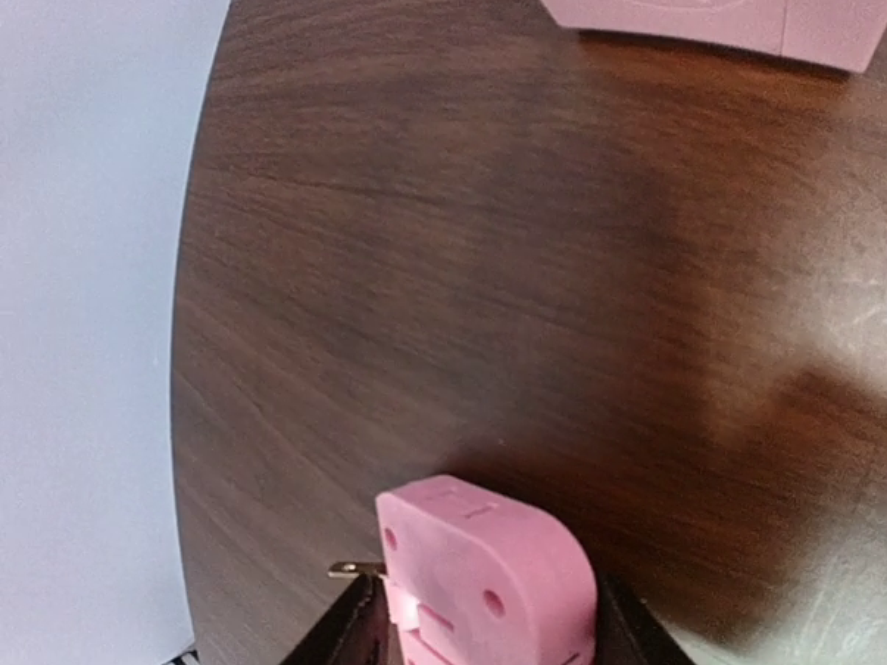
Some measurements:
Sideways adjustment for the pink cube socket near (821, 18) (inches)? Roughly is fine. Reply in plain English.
The left/right displacement of the pink cube socket near (821, 18) relative to the tool tip is 2 inches to the right.
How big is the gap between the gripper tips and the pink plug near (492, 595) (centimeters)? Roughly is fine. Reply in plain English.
The separation between the fingertips and the pink plug near (492, 595) measures 2 centimeters.
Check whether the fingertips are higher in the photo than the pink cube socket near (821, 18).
No.
